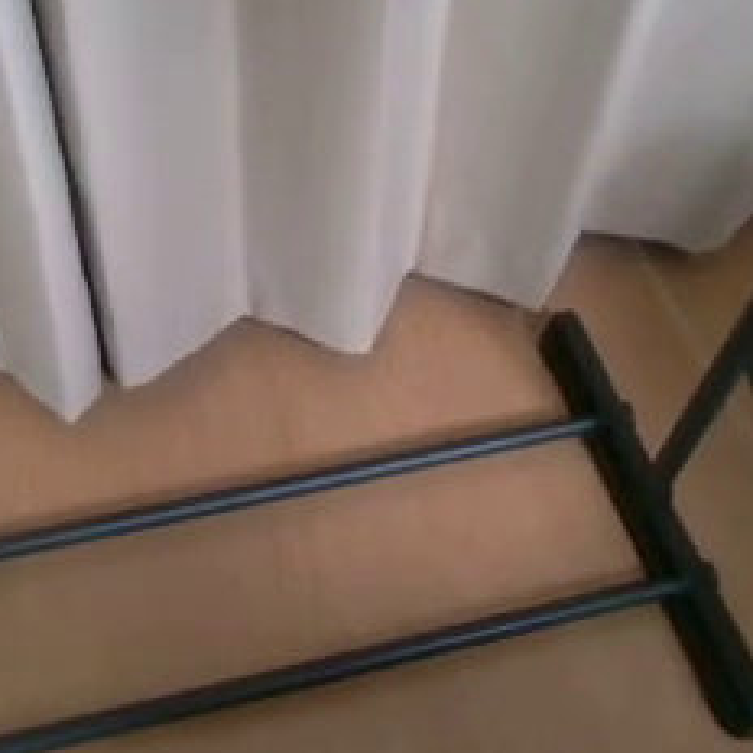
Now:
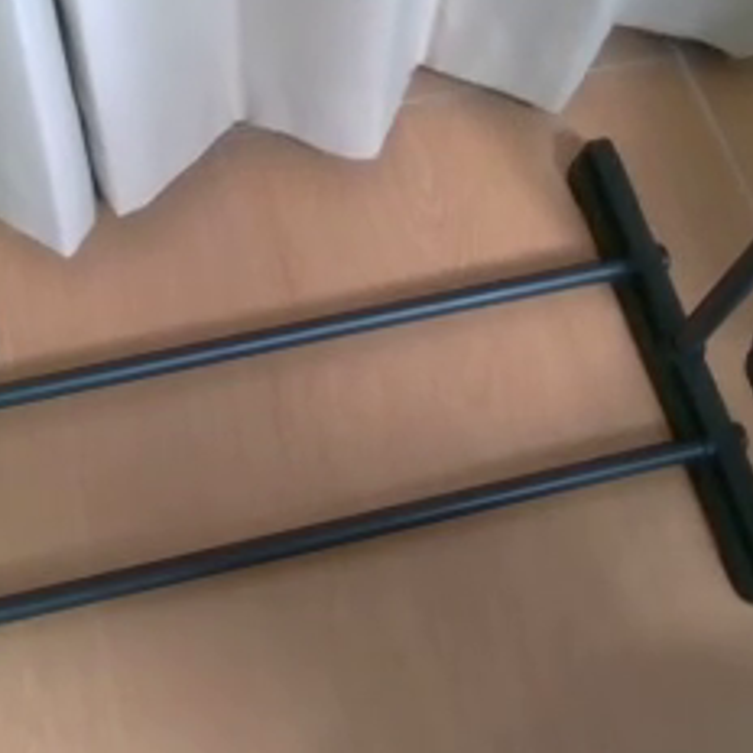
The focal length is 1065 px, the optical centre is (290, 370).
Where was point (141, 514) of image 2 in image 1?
[146, 655]
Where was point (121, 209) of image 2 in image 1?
[127, 383]
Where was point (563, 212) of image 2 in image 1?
[538, 383]
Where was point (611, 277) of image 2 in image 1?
[582, 431]
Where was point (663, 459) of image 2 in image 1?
[640, 595]
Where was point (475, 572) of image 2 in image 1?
[466, 708]
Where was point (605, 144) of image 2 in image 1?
[569, 314]
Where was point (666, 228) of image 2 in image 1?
[631, 391]
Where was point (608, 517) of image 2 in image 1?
[591, 654]
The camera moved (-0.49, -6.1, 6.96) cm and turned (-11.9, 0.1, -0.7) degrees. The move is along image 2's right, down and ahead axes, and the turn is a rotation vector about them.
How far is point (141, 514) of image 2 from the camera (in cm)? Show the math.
Same point in image 1: (146, 655)
Lens distortion: small
Corrected for the turn = (146, 655) rotated by (11.9, -0.1, 0.7) degrees = (147, 426)
Shift in y = 426 − 514 = -88 px
Pixels from centre = 426 − 370 = 56 px
Depth = (focal length × move down − pixels from centre × move ahead) ÷ shift = (1065 × (-6.1) − 56 × 6.96) ÷ (-88) = (-6496.5 − 389.76) ÷ (-88) = -6886.26 ÷ (-88) = 78.3 cm
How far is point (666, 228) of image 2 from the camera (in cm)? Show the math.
Same point in image 1: (631, 391)
Lens distortion: small
Corrected for the turn = (631, 391) rotated by (11.9, -0.1, 0.7) degrees = (636, 172)
Shift in y = 172 − 228 = -56 px
Pixels from centre = 172 − 370 = -198 px
Depth = (focal length × move down − pixels from centre × move ahead) ÷ shift = (1065 × (-6.1) − (-198) × 6.96) ÷ (-56) = (-6496.5 − (-1378.08)) ÷ (-56) = -5118.42 ÷ (-56) = 91.4 cm
